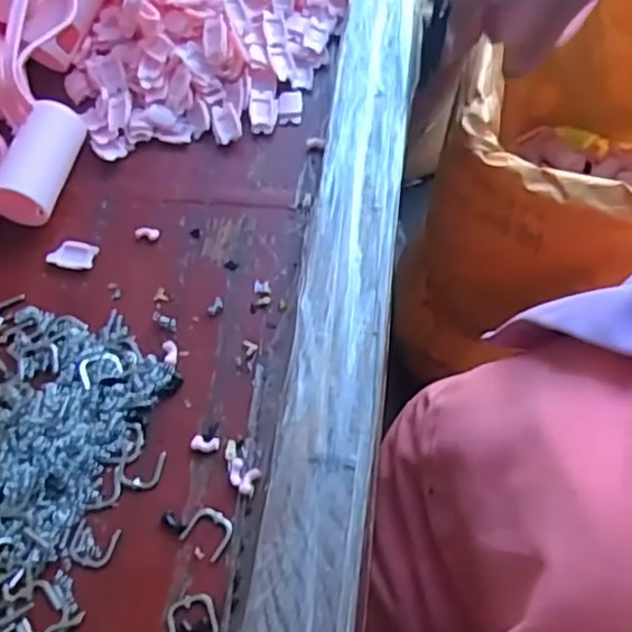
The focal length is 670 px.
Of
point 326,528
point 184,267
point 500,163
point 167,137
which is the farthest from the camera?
point 500,163

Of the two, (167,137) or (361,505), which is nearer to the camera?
(361,505)

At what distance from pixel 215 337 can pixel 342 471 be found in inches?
3.68

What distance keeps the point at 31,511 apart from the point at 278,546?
0.107m

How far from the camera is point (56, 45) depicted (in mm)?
388

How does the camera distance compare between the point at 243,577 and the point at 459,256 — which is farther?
the point at 459,256

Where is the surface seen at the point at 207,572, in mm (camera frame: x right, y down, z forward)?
(-43, 103, 268)

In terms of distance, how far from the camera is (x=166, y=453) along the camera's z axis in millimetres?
293

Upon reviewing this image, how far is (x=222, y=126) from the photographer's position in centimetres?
37.5

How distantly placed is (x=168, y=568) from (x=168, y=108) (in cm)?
24.8

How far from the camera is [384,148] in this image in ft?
1.146

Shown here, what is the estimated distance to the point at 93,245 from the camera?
346 mm

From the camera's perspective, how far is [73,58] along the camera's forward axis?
400 millimetres

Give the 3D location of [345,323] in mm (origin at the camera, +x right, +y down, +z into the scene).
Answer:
(13, 3, 301)

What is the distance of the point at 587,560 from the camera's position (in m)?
0.250

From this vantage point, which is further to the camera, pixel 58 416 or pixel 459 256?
pixel 459 256

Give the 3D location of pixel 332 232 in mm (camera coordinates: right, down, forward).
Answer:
(8, -41, 324)

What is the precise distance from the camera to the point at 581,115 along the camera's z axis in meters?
0.935

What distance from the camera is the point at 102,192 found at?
365 millimetres

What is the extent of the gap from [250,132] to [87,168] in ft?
0.301

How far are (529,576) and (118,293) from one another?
0.751 ft

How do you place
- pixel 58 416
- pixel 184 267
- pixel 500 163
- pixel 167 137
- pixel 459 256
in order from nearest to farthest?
pixel 58 416 → pixel 184 267 → pixel 167 137 → pixel 500 163 → pixel 459 256

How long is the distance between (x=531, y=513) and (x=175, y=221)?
0.226 metres
